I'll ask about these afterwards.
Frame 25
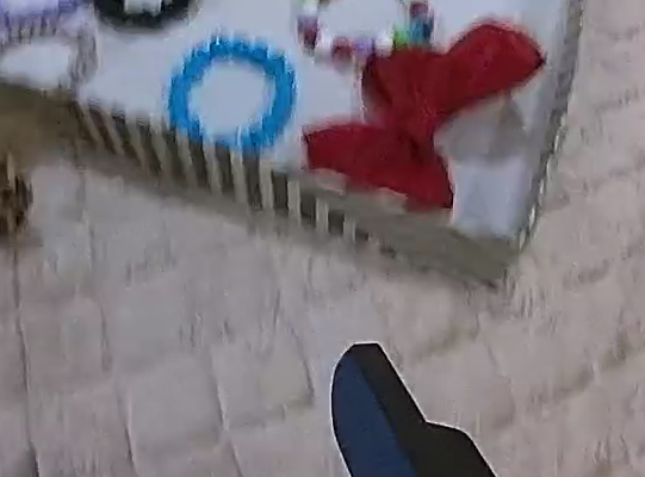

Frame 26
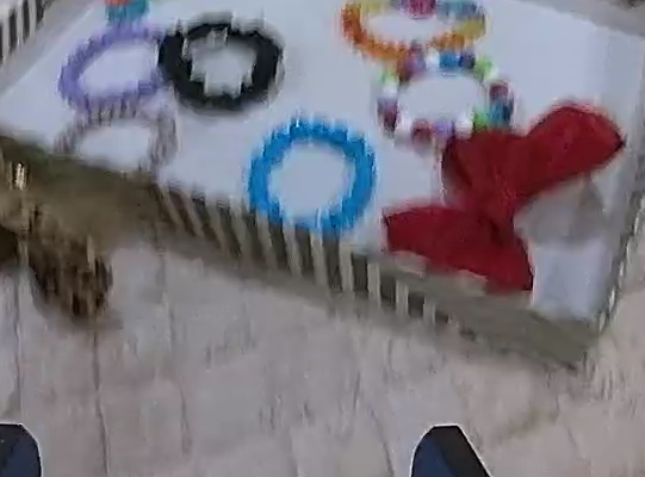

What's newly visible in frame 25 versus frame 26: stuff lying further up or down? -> down
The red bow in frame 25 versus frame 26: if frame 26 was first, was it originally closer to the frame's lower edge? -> yes
